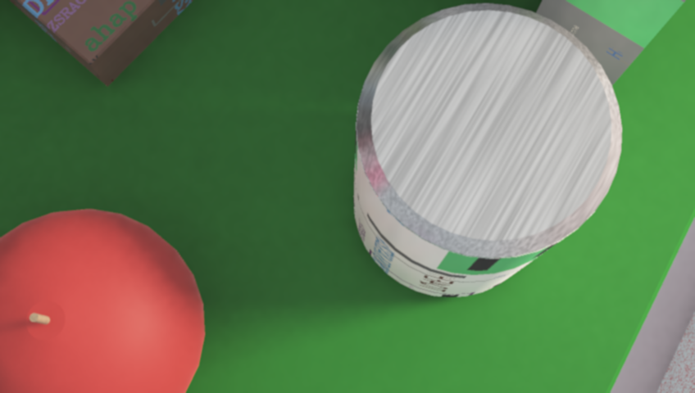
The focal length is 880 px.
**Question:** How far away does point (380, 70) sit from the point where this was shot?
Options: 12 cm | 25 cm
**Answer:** 25 cm

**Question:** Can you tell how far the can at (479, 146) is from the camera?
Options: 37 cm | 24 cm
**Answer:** 24 cm

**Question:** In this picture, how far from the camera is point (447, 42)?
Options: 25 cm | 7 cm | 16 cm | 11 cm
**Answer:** 25 cm

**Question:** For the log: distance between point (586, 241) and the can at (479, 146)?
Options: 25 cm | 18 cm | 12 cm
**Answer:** 12 cm

